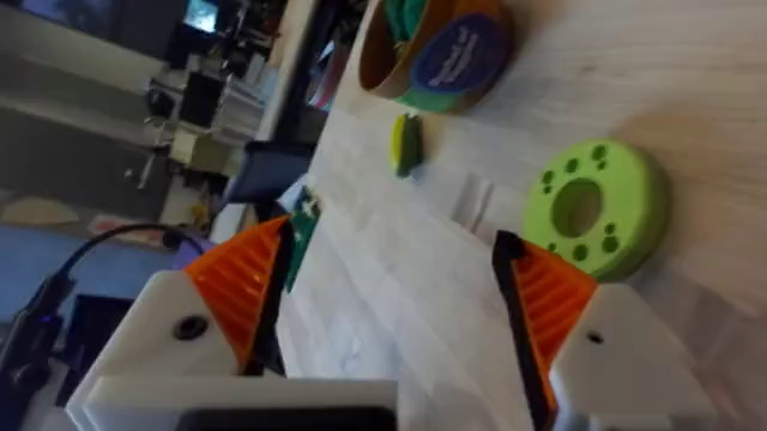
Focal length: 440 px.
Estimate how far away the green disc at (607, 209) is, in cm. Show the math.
Real size ~ 8.6 cm
Opposite edges: (541, 172), (660, 238)
Size in the image = sqrt((660 - 541)**2 + (238 - 172)**2) = 136 px
Distance = focal length * real size / size in the image = 440 * 8.6 / 136 = 27.8 cm
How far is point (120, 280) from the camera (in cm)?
282.6
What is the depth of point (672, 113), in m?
0.250
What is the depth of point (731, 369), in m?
0.195
